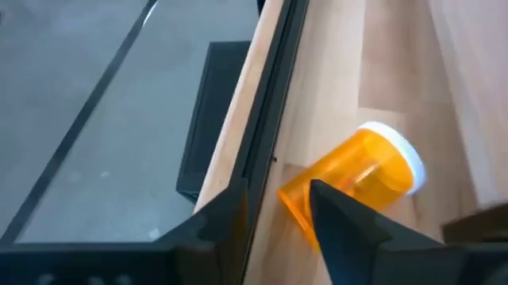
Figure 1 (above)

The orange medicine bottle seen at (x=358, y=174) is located 4.1 cm from the end effector's fingertips.
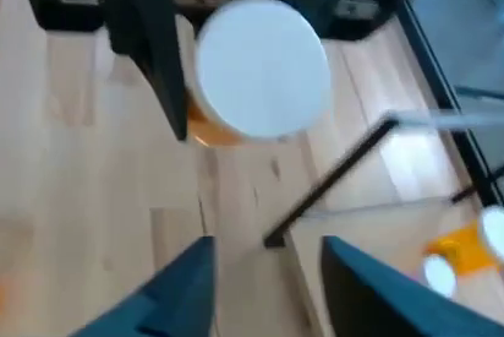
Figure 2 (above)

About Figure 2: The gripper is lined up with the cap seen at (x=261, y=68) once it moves 0.4 cm left and 4.9 cm up.
